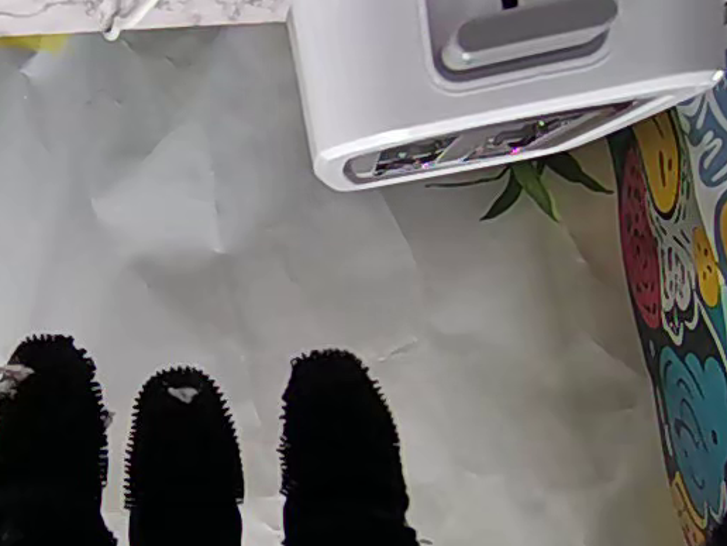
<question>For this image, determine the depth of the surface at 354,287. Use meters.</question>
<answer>1.034</answer>
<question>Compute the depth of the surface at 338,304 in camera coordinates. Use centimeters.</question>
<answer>102.1</answer>
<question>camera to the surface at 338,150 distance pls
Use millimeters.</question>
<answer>274</answer>
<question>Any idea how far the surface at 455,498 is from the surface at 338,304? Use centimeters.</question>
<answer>29.3</answer>
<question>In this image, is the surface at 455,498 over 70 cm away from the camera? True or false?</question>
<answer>true</answer>
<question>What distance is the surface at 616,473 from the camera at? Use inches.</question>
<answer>46.4</answer>
